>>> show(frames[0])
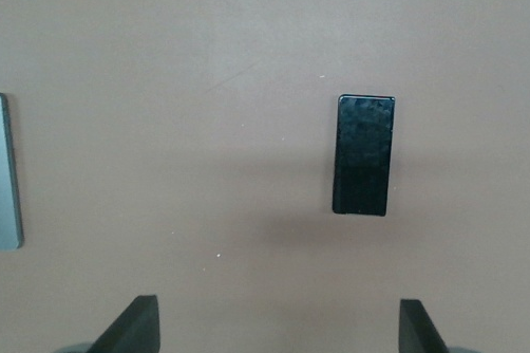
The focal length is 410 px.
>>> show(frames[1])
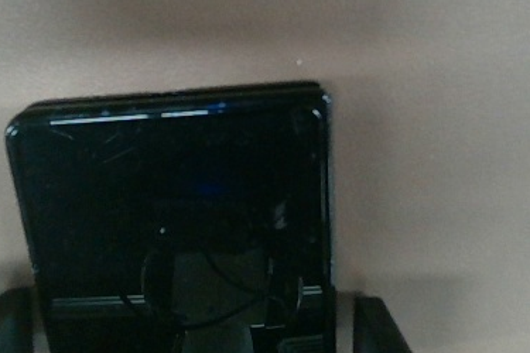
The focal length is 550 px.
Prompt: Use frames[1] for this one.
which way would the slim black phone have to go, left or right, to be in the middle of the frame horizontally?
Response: right

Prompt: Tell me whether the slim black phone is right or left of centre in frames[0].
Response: right

